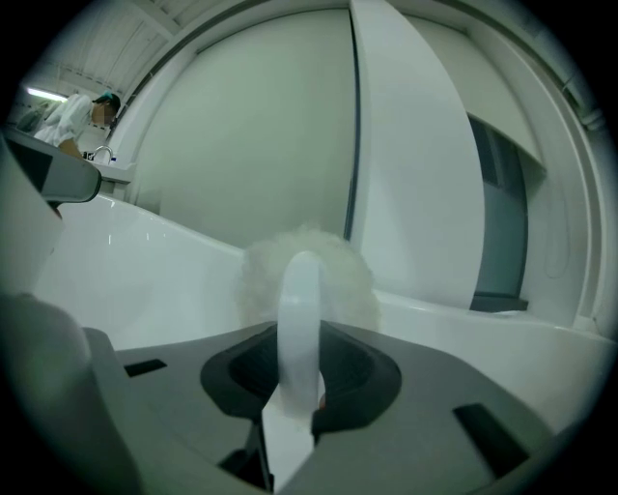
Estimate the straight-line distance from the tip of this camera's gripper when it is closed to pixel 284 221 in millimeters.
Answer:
324

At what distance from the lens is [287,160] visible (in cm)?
39.2

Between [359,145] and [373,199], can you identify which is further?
[359,145]

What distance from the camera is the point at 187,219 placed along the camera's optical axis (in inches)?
18.50

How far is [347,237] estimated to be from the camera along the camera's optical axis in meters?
0.361

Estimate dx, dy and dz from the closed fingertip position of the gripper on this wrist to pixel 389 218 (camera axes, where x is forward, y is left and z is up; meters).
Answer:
(0.073, -0.120, 0.096)

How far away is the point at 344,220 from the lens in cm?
36.8

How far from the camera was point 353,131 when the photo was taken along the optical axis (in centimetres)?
35.2

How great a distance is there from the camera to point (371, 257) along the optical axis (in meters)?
0.187

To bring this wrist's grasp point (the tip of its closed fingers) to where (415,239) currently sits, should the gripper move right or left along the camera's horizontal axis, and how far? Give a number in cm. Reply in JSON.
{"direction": "right", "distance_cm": 15.7}

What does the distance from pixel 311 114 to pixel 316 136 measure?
0.332ft

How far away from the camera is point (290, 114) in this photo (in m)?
0.387

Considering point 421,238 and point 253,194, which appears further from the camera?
point 253,194

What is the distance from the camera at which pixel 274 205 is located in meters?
0.403

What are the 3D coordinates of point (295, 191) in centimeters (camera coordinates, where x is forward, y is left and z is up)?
(38.9, 3.0, 16.1)

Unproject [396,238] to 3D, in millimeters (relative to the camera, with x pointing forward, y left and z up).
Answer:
(179, -122, 15)

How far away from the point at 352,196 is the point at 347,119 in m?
0.267

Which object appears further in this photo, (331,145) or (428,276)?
(331,145)

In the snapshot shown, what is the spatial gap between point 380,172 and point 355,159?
0.713 feet

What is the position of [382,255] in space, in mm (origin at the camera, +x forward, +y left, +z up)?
(183, -103, -8)

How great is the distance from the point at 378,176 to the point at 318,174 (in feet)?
0.763

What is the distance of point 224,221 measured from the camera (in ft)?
1.436

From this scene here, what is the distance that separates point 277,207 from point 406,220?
12.79 inches

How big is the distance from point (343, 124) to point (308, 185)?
0.761ft
